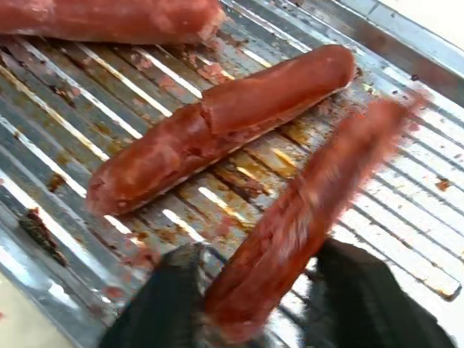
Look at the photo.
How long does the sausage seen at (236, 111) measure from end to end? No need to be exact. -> The physical length of the sausage seen at (236, 111) comes to roughly 9 centimeters.
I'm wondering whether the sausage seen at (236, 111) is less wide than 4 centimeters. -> yes
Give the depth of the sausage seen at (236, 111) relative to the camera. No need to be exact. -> In camera coordinates, the sausage seen at (236, 111) has a depth of 11 centimeters.
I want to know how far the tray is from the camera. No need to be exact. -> The scene depth at the tray is 12 centimeters.
